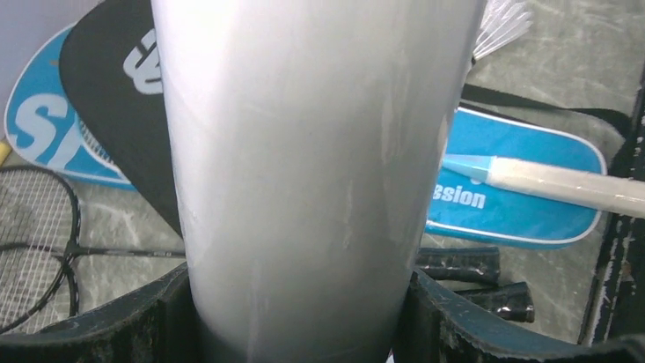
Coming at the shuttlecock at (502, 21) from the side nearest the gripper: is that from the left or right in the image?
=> left
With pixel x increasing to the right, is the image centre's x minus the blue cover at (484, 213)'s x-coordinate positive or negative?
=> negative
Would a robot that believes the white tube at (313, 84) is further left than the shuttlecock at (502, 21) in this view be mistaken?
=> no
